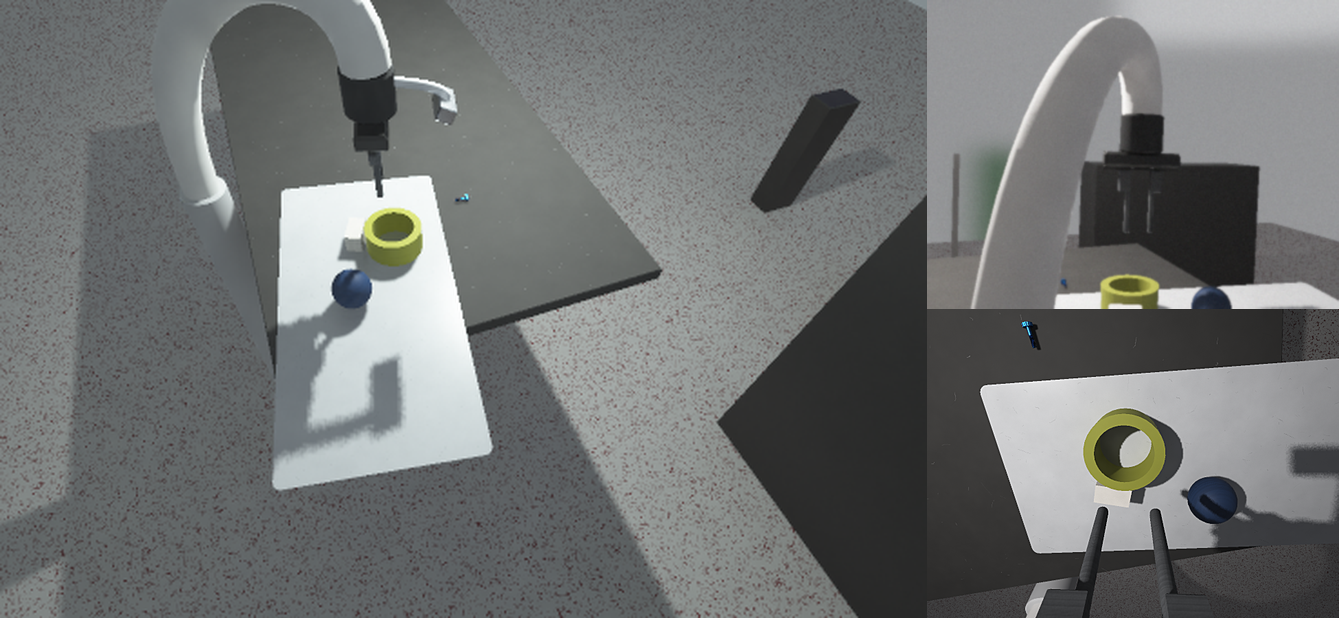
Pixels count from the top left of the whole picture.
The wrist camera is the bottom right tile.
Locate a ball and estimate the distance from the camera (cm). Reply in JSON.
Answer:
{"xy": [1212, 500], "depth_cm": 25.5}

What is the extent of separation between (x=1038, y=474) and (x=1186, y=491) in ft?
0.787

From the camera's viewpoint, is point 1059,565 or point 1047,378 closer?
point 1047,378

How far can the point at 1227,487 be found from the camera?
10.37 inches

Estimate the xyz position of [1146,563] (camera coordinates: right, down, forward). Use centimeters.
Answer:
(2.6, 19.4, 38.6)

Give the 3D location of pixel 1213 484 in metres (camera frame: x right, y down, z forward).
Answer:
(0.108, 0.028, 0.264)

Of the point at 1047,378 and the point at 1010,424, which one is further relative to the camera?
the point at 1010,424

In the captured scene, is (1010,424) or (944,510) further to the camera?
(944,510)

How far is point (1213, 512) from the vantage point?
0.256 meters

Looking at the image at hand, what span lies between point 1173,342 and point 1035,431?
0.728 feet

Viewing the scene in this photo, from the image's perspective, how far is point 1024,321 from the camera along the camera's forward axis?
0.752ft

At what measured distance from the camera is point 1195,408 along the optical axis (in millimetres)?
268

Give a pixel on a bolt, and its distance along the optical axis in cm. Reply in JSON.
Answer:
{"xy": [1028, 327], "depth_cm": 22.5}

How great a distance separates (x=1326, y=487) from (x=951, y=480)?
605 mm

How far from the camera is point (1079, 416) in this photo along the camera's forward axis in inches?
10.73

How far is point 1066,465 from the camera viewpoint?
302mm

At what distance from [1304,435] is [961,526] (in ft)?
1.921

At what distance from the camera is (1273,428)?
0.913 ft

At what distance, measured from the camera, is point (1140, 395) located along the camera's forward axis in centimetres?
26.1

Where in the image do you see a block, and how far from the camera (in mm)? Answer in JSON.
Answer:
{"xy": [1111, 496], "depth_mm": 284}
